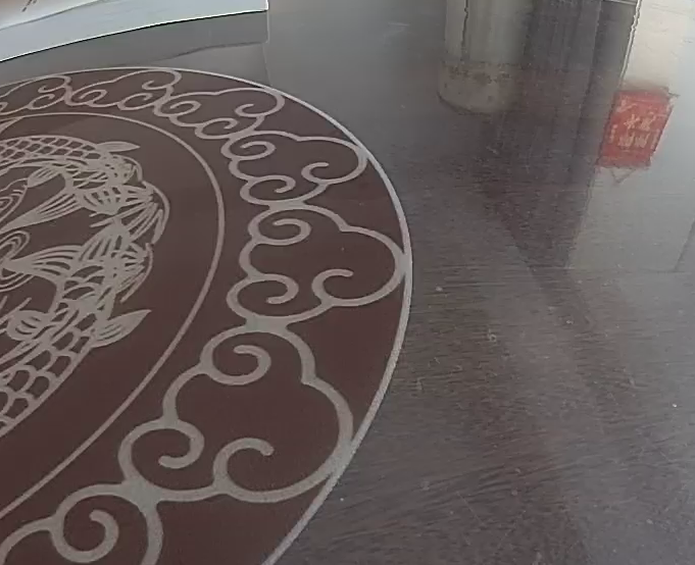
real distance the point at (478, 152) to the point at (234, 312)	4.8 in
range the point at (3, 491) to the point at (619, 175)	9.3 in
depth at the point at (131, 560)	4.5 in
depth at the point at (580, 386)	6.0 in
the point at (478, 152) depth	9.4 in
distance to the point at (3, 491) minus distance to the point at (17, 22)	-8.3 in
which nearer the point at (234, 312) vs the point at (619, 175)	The point at (234, 312)
